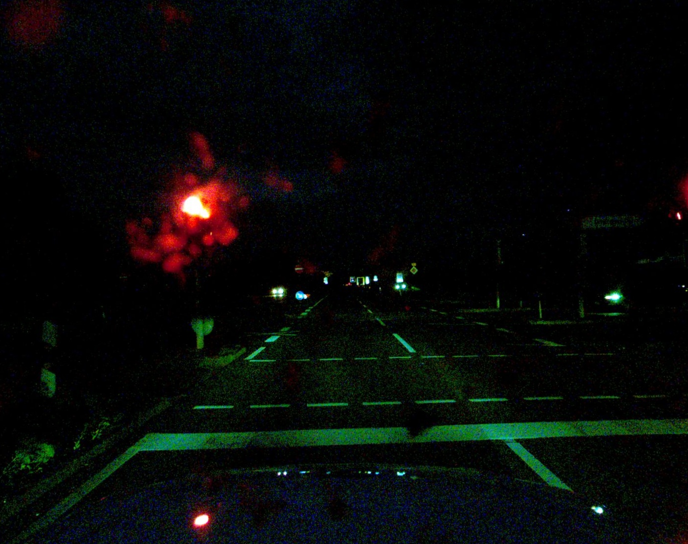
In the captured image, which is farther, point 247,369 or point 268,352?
point 268,352

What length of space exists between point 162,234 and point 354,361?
2960 cm

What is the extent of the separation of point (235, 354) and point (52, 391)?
562cm

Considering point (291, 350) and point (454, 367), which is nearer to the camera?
point (454, 367)

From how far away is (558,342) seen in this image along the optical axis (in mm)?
12223

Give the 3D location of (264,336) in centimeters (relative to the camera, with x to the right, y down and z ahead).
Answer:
(-243, 193, 1451)

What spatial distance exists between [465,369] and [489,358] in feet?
5.15

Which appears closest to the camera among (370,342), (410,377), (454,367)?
(410,377)

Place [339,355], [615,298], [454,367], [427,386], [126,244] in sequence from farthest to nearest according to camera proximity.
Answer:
[126,244] → [615,298] → [339,355] → [454,367] → [427,386]

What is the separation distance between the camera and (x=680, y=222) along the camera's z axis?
10322 mm

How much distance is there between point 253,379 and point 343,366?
73.8 inches

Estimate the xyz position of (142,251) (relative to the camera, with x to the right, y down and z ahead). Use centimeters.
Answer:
(-1510, -149, 3547)

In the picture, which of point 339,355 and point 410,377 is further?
point 339,355

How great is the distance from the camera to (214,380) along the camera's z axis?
768 cm

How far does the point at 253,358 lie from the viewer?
9.88 meters

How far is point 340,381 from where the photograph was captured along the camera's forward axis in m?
7.69

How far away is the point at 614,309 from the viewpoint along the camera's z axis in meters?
23.9

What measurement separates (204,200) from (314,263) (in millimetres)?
24636

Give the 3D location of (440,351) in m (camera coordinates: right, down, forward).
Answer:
(2.13, 1.73, 10.67)

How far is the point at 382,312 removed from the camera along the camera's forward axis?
25.3m

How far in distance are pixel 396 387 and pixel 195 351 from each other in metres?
5.25

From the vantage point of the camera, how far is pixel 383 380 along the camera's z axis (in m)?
7.49

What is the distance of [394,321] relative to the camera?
1936 cm
